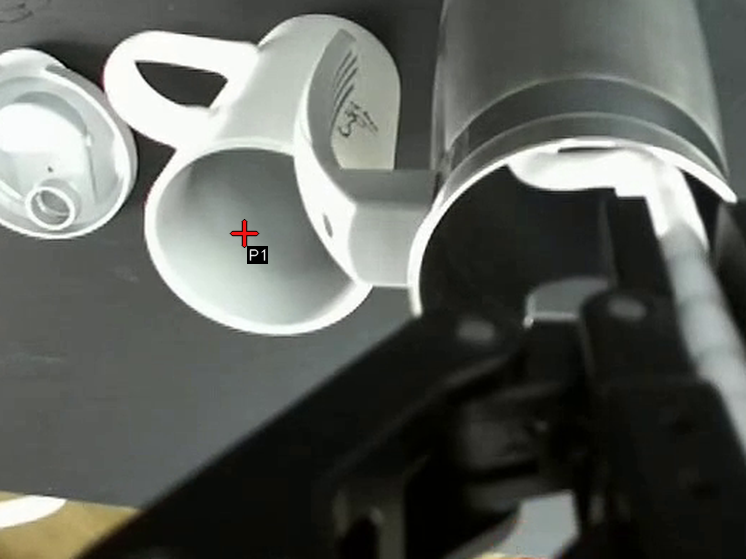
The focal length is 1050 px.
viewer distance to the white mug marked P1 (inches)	16.5
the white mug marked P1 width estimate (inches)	3.8
